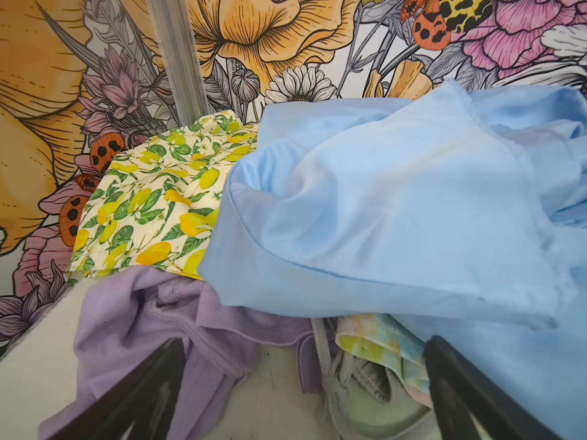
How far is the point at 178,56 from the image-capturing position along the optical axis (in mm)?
392

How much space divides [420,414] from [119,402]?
0.588 feet

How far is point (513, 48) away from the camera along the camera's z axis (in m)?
0.309

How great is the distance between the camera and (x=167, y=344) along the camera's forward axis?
8.6 centimetres

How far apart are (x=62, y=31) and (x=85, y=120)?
0.260 feet

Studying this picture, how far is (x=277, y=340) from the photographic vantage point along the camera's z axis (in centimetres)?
17.0

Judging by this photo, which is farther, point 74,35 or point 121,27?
point 121,27

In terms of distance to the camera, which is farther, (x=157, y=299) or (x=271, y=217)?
(x=157, y=299)

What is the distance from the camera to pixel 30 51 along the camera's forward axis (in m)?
0.232

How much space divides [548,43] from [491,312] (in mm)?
413

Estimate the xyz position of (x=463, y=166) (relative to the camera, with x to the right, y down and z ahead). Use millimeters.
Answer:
(83, -25, 116)

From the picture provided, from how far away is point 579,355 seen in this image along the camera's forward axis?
0.091m

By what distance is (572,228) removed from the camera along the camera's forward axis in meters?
0.115

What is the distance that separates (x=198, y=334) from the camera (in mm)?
164

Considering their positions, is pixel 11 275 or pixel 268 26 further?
pixel 268 26

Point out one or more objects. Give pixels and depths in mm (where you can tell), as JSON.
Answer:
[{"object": "pastel floral cloth", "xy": [378, 343], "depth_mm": 135}, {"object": "lemon-print cloth", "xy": [153, 209], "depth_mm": 205}, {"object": "light blue garment", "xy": [401, 209], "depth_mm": 107}, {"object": "lavender cloth", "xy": [145, 323], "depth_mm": 171}, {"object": "grey cord", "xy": [328, 366]}]

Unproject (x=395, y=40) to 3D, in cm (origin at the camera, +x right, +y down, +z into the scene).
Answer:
(14.5, -23.9, 33.6)

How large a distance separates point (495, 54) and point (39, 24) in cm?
52.0
